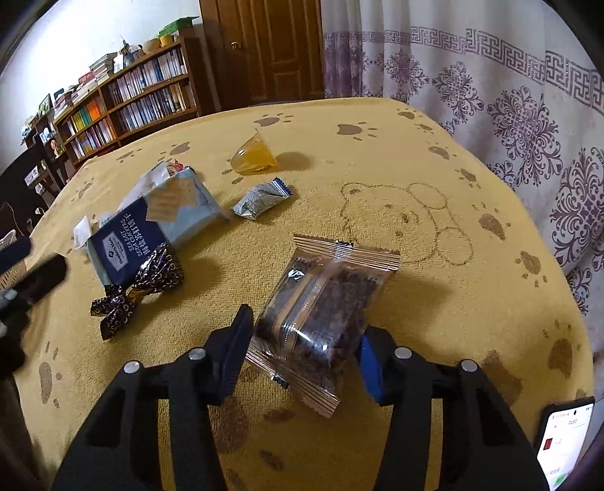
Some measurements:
From the lens, the surface at x=450, y=228 is about 16.4 cm away.
Of the surface at x=242, y=90 and the surface at x=375, y=333, the one farther from the camera is the surface at x=242, y=90.
From the surface at x=489, y=286 to the surface at x=450, y=228 it is 6.0 cm.
